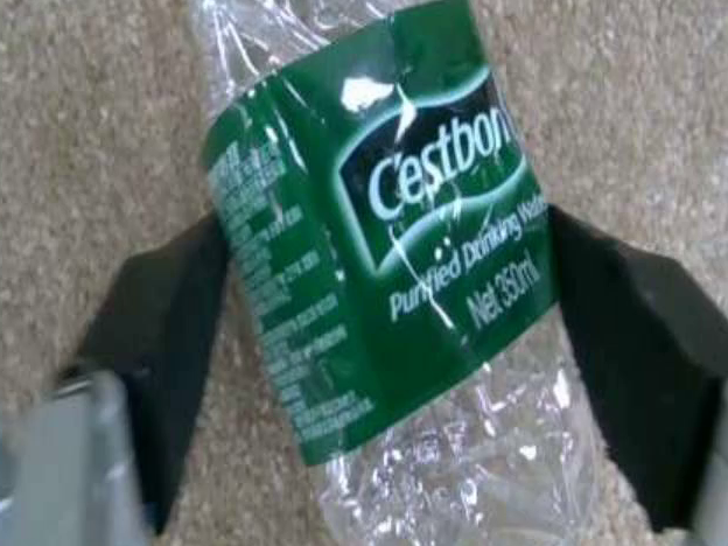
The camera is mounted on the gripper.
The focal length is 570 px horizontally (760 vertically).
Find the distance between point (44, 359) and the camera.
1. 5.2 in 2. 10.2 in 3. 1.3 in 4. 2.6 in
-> 1
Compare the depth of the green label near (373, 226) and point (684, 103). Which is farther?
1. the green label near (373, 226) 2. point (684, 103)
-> 2
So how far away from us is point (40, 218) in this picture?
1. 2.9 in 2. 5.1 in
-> 2
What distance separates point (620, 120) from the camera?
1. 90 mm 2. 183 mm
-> 2
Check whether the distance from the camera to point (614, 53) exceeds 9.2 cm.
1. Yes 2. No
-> 1
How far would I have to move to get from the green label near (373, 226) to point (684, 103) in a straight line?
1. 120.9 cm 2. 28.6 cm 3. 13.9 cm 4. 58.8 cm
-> 3
